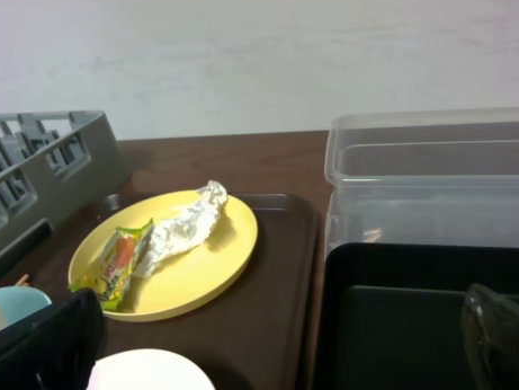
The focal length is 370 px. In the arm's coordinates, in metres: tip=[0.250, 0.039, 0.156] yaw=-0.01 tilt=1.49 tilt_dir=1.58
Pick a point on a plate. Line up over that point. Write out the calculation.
Plate: at (198, 265)
Where the gripper would land: below the picture
Offset right in the picture ≈ -0.098 m
Offset up in the picture ≈ 0.207 m
Picture right, in the arm's axes = (cos(yaw), sin(yaw)) = (cos(-0.01), sin(-0.01)) = (1.000, -0.010)
Picture up, in the arm's axes = (-sin(yaw), cos(yaw)) = (0.010, 1.000)
Move = offset right × picture right + offset up × picture up = -0.098 × (1.000, -0.010) + 0.207 × (0.010, 1.000) = (-0.096, 0.208) m
Goal = tip + move = (0.250, 0.039) + (-0.096, 0.208) = (0.154, 0.247) m
Length of the move = √((-0.096)² + 0.208²) = 0.229 m
Lined up to begin with (within 0.02 m)? 0.229 ≥ 0.02, so no
